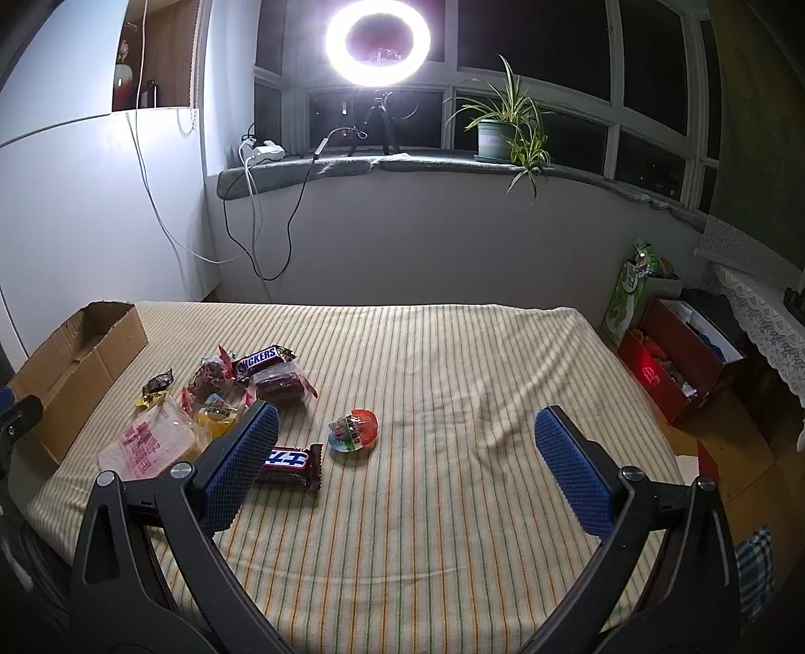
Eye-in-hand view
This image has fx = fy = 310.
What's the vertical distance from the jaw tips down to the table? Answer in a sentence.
The drop is 4.9 inches.
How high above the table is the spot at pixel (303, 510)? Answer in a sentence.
Its height is 0.0 inches.
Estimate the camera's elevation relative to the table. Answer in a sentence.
The camera is at 8.9 inches.
